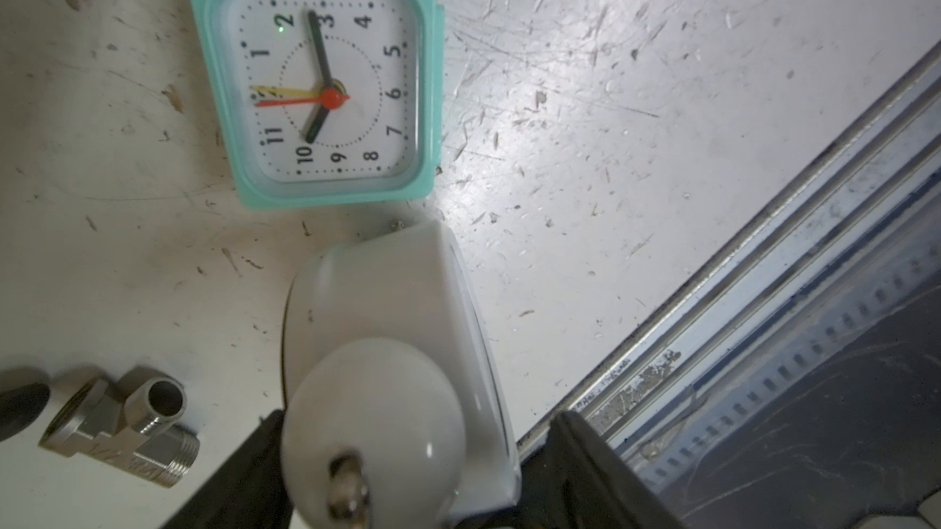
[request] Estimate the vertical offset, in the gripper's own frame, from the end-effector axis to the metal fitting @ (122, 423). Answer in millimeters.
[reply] down 42
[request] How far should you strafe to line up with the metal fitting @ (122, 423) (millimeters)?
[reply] left 120
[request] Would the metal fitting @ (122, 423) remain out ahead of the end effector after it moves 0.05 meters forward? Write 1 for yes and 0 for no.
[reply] 0
